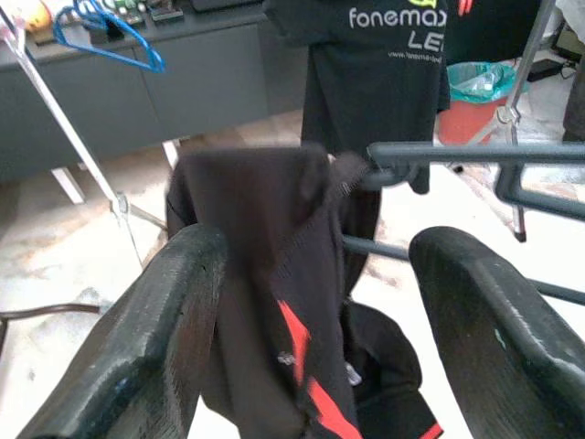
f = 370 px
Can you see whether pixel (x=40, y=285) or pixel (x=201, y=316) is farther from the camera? pixel (x=40, y=285)
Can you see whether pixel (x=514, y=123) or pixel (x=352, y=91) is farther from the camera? pixel (x=514, y=123)
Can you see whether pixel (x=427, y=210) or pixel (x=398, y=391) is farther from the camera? pixel (x=427, y=210)
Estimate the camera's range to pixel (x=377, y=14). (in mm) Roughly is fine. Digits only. 778
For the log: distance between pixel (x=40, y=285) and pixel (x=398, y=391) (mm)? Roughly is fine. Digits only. 1201
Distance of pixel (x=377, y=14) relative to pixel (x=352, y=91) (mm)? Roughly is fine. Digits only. 183
